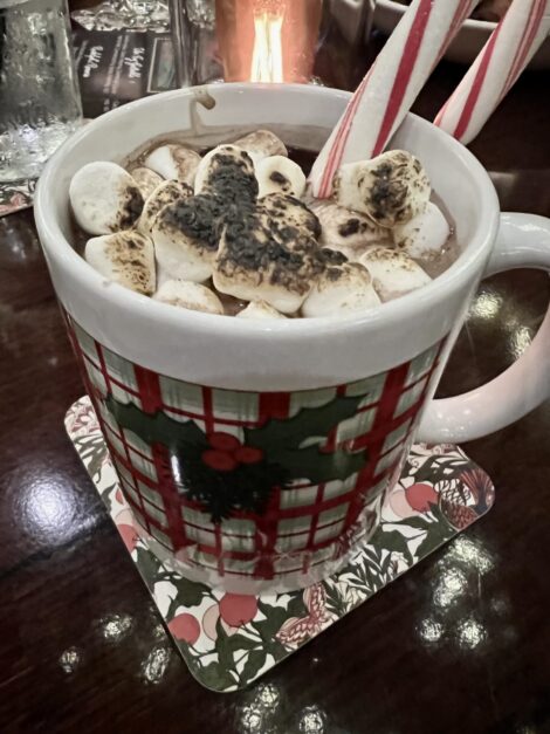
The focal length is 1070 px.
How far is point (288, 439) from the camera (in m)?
0.202
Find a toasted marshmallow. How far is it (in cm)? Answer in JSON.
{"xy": [265, 263], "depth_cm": 20.5}
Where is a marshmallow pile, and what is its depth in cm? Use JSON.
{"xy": [259, 228], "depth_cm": 20.9}
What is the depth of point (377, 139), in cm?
23.6
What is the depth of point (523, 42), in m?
0.236
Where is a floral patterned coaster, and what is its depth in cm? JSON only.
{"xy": [308, 611], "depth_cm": 24.9}
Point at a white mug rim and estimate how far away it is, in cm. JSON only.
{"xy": [262, 326], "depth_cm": 18.5}
